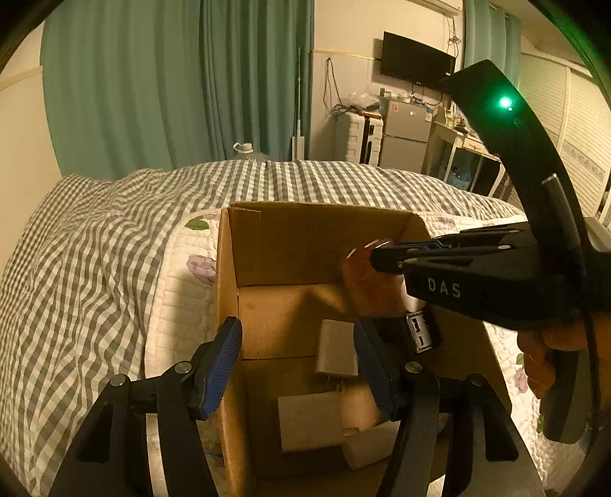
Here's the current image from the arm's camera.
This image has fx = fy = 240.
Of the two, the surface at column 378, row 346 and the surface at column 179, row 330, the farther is the surface at column 179, row 330.
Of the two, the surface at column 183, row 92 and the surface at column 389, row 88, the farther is the surface at column 389, row 88.
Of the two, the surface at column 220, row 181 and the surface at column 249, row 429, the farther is the surface at column 220, row 181.
